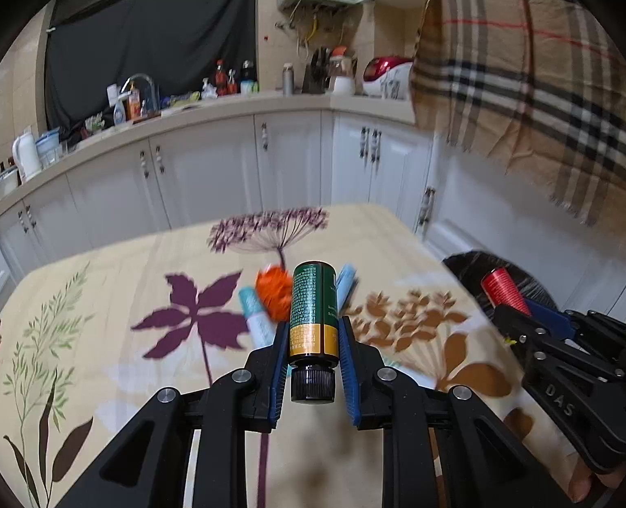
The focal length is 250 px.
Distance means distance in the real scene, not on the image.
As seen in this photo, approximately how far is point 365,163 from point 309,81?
0.76 m

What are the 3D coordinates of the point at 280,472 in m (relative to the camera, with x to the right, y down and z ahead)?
(-0.020, 0.133, 0.108)

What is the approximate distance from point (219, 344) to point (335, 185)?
1085 mm

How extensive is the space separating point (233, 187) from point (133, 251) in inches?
30.75

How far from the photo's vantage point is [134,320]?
20.1 cm

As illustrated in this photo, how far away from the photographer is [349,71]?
1.02m

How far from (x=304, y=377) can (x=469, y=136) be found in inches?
21.18

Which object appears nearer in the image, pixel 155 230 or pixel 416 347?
pixel 416 347

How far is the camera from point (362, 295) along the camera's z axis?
0.23 meters

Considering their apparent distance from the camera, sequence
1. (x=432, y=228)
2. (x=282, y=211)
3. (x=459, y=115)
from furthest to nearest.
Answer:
(x=432, y=228) > (x=459, y=115) > (x=282, y=211)

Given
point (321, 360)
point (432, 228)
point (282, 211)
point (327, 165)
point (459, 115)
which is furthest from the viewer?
point (327, 165)

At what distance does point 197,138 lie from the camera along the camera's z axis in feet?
2.74

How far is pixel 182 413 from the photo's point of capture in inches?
2.35

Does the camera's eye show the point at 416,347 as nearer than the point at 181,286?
Yes

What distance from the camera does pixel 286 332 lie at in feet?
0.35

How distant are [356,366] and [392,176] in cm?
78.6

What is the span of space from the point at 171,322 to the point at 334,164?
1062 millimetres

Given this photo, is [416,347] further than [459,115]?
No

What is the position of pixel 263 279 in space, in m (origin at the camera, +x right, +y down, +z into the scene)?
(-0.041, 0.021, 0.205)

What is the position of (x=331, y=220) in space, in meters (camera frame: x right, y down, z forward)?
(0.026, -0.047, 0.346)

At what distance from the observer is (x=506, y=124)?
30.8 centimetres

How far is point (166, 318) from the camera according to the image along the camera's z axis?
0.675 feet

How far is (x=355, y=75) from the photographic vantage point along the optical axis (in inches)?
41.89
